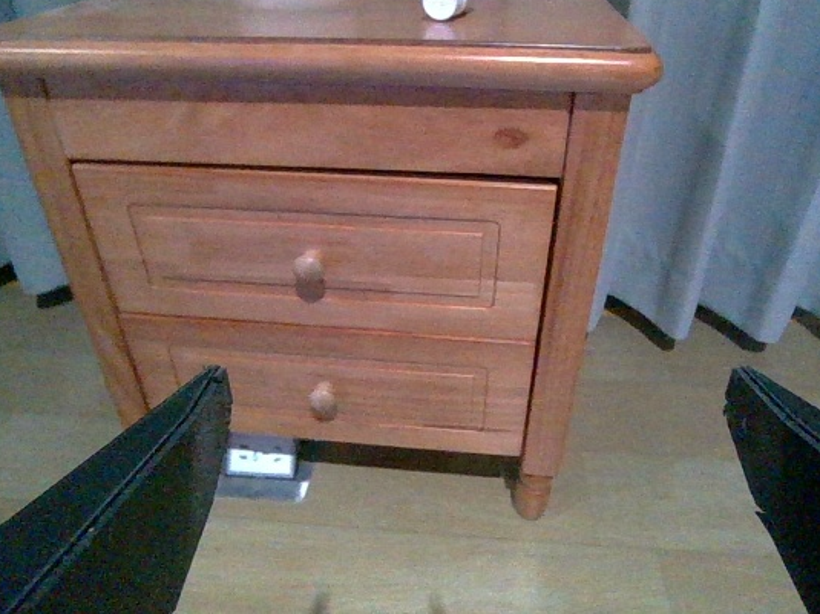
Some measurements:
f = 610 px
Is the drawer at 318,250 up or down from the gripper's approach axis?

down

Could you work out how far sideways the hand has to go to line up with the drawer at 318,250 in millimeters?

left by 96 millimetres

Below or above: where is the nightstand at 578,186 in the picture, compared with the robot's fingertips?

above

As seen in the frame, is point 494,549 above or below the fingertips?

below

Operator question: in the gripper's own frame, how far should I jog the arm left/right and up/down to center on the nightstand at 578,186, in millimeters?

right by 102 millimetres; down by 109 millimetres

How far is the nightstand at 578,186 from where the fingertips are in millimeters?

~364 millimetres

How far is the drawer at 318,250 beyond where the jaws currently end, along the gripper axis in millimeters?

~354 millimetres

